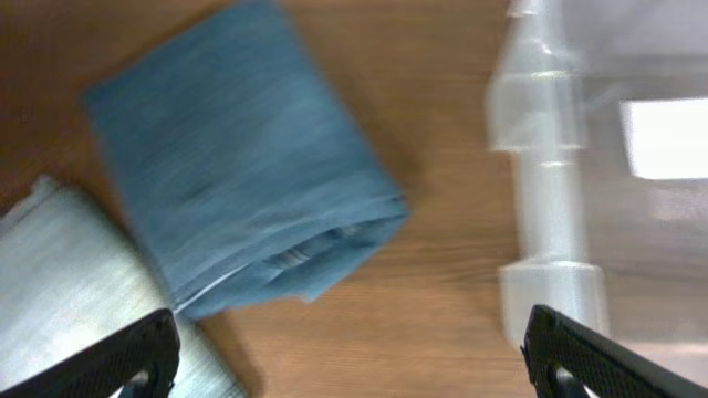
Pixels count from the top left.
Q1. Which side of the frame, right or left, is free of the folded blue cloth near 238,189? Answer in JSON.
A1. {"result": "right"}

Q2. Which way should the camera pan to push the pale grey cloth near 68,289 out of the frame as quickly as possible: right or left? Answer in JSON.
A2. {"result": "right"}

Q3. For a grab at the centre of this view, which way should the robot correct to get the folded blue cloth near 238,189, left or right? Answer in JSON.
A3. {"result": "left"}

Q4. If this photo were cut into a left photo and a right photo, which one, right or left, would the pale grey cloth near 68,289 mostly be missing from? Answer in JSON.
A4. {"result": "right"}

